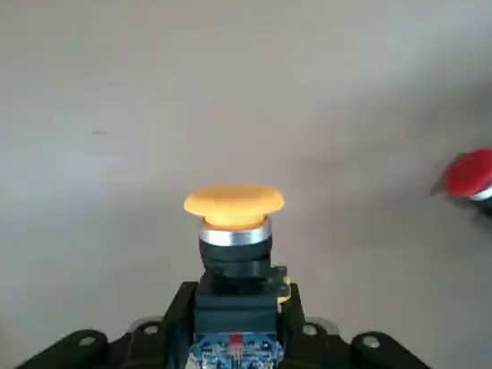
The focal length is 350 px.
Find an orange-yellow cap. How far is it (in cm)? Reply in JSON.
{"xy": [231, 207], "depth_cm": 12.4}
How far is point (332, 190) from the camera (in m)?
0.27
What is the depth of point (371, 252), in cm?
27.3
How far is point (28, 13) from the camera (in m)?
0.25
